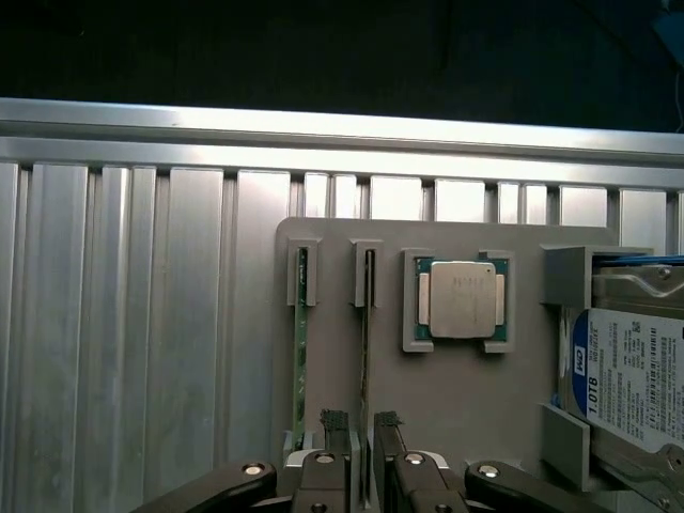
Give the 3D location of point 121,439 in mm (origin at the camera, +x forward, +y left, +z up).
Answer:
(243, 128, -104)

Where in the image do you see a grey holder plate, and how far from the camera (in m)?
[460,397], 0.246 m

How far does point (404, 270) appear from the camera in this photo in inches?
9.32

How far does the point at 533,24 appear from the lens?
113.9 centimetres

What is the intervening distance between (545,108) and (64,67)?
1259 mm

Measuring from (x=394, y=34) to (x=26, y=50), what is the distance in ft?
3.09

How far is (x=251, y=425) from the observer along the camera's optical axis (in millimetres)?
246

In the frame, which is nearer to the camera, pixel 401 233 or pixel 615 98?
pixel 401 233

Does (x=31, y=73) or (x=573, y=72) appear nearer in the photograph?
(x=31, y=73)

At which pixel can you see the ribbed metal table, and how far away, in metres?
[128,322], 0.246 metres

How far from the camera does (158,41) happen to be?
107.4 centimetres

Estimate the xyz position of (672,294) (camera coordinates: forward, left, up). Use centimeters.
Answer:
(16.8, -13.4, -1.3)

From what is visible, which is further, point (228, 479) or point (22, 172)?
point (22, 172)

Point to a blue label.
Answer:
(631, 374)

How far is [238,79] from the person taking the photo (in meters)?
1.08

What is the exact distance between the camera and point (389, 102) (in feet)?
3.60

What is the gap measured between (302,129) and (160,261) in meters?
0.12

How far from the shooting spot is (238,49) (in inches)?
42.64

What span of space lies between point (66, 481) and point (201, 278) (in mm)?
140

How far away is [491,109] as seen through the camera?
43.85 inches

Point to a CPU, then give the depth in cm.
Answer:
(462, 301), 23.4 cm
